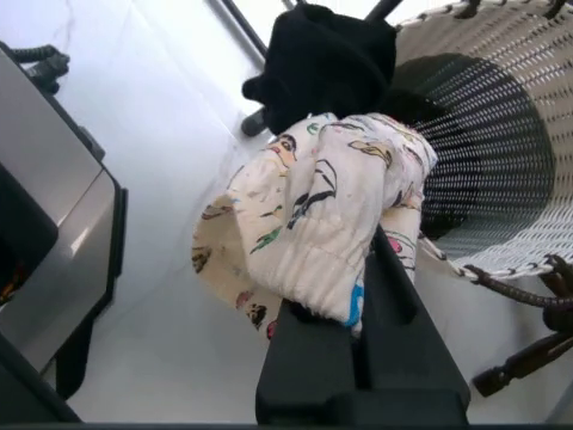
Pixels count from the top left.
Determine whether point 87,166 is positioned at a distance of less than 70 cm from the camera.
yep
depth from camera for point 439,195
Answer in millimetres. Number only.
861
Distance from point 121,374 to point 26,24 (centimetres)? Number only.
67.9
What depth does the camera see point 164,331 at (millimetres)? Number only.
775
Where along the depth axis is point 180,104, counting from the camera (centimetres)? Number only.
79.6
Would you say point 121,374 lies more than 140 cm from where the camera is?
nope
